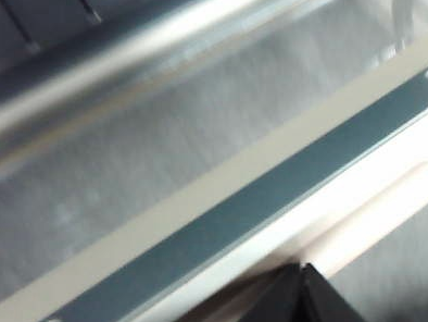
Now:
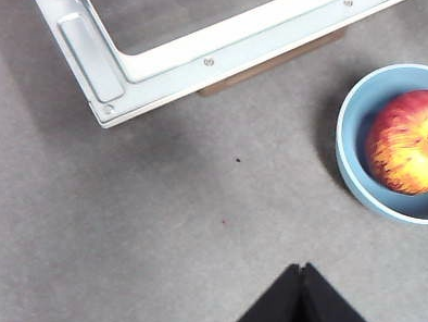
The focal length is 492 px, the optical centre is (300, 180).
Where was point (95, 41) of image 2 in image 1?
out of view
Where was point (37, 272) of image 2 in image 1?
out of view
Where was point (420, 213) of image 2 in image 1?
out of view
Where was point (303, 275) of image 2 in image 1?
on the gripper
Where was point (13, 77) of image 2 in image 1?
out of view
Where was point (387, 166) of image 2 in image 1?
out of view
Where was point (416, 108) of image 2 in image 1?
out of view
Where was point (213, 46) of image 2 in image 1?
out of view
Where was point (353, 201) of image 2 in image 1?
out of view
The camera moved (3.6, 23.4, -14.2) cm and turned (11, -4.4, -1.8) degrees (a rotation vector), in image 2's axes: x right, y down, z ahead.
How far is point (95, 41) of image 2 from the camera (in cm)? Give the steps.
Match in image 1: out of view, so can't triangulate
Depth by eye ~ 34.2 cm
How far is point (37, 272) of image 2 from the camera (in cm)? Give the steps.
Match in image 1: out of view, so can't triangulate
Depth by eye ~ 33.3 cm
